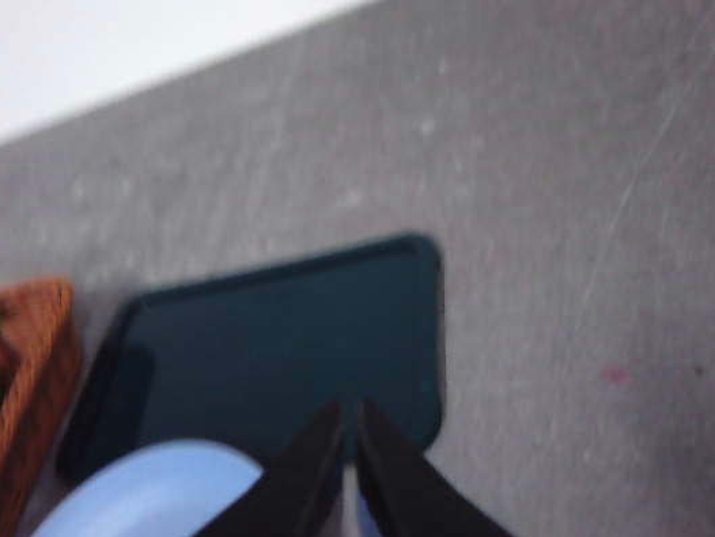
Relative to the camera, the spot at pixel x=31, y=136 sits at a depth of 868 millimeters.
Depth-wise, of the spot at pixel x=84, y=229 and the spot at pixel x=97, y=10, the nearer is the spot at pixel x=84, y=229.
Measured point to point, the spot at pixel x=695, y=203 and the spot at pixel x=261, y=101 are 444 millimeters apart.
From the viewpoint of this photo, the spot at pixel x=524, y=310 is 360 millimeters away.
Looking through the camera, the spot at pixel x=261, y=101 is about 659 millimeters away.
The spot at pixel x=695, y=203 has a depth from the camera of 362 millimeters.
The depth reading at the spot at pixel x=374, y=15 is 685 millimeters.
